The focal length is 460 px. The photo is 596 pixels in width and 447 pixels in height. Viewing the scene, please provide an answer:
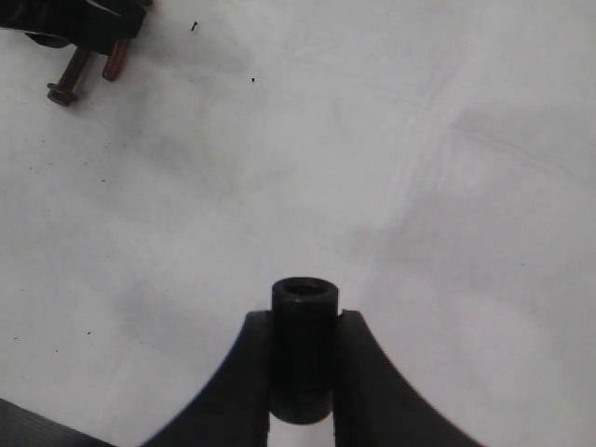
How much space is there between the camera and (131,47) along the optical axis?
343 millimetres

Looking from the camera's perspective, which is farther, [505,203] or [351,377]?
[505,203]

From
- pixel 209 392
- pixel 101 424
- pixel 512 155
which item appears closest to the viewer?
pixel 209 392

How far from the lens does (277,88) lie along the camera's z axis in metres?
0.35

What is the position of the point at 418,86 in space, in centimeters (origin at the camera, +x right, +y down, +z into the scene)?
(8.8, -9.0, 35.2)

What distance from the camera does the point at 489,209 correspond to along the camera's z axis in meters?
0.34

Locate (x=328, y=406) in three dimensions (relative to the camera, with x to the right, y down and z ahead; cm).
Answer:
(0.6, 5.0, 11.3)

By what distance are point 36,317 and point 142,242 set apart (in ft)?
0.28

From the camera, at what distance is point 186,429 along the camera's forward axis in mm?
70

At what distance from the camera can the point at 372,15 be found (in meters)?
0.36

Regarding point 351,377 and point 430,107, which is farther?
point 430,107

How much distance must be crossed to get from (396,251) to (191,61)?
0.21m

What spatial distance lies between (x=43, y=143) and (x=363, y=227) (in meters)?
0.24

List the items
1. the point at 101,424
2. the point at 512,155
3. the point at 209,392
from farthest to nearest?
the point at 512,155, the point at 101,424, the point at 209,392

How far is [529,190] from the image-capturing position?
0.35 metres

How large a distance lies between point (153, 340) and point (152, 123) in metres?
0.16

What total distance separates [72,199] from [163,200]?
0.06 m

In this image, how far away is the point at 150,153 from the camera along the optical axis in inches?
13.23

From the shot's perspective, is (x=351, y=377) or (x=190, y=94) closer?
(x=351, y=377)

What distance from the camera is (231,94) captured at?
344 mm

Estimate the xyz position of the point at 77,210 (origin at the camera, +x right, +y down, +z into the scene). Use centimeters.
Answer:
(-16.1, 0.5, 32.9)

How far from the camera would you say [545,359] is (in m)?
0.34
